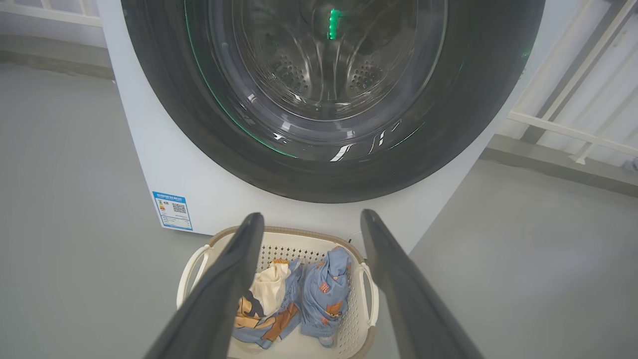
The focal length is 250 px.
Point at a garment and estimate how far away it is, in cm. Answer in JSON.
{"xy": [326, 285], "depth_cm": 41.1}
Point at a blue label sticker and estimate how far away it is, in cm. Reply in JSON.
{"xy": [171, 203], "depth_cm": 49.7}
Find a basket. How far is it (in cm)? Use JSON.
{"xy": [289, 243], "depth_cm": 48.6}
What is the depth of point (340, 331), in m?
0.436
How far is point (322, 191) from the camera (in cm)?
41.0
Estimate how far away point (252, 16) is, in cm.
31.7
